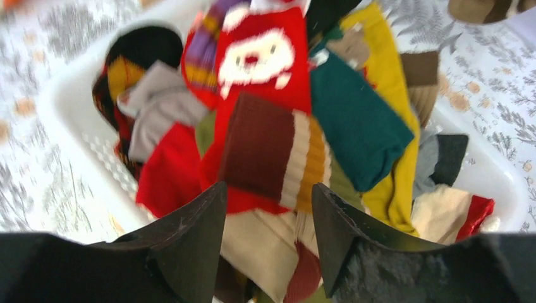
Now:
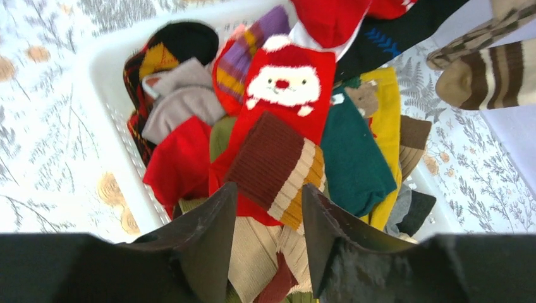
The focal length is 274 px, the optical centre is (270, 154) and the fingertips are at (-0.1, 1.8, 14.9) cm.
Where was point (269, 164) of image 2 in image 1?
[262, 150]
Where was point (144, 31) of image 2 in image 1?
[99, 51]
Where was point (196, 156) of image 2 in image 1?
[188, 163]
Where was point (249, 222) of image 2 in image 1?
[257, 215]
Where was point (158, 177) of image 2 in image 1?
[151, 195]
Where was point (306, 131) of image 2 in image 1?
[291, 102]
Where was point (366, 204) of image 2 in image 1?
[384, 164]
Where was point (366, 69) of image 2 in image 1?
[343, 13]
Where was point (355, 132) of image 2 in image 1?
[350, 88]
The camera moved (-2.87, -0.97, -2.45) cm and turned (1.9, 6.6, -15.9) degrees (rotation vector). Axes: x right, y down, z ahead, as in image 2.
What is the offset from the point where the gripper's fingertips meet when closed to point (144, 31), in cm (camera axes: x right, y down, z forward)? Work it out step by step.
Match in image 1: (99, 51)
Lens distortion: small
With the camera's turn undone = (99, 51) rotated by (-1.9, -6.6, 15.9) degrees = (92, 4)
Disparity in x = 92 − 144 = -52 px
Pixels from centre = 92 − 270 = -178 px
Depth = (focal length × move right − pixels from centre × move ahead) ÷ disparity = (274 × (-2.87) − (-178) × (-2.45)) ÷ (-52) = (-786.38 − 436.1) ÷ (-52) = -1222.48 ÷ (-52) = 23.5 cm
Right of the camera ≈ -10.9 cm
Down from the camera ≈ -10.7 cm
Offset = (right, down, depth) − fingertips = (-10.9, -10.7, 23.5) − (-0.1, 1.8, 14.9) = (-10.8, -12.5, 8.6) cm
Would the fingertips close on that exact spot? no
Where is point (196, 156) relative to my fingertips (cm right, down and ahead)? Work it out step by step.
Match in image 1: (188, 163)
Lens distortion: small
With the camera's turn undone = (188, 163) rotated by (-1.9, -6.6, 15.9) degrees = (152, 144)
Disparity in x = 152 − 196 = -44 px
Pixels from centre = 152 − 270 = -118 px
Depth = (focal length × move right − pixels from centre × move ahead) ÷ disparity = (274 × (-2.87) − (-118) × (-2.45)) ÷ (-44) = (-786.38 − 289.1) ÷ (-44) = -1075.48 ÷ (-44) = 24.4 cm
Right of the camera = (x − centre x) × depth ÷ focal length = (196 − 270) × 24.4 ÷ 274 = -6.6 cm
Down from the camera = (y − centre y) × depth ÷ focal length = (156 − 154) × 24.4 ÷ 274 = 0.2 cm
Offset = (right, down, depth) − fingertips = (-6.6, 0.2, 24.4) − (-0.1, 1.8, 14.9) = (-6.5, -1.6, 9.5) cm
Would the fingertips close on that exact spot? no
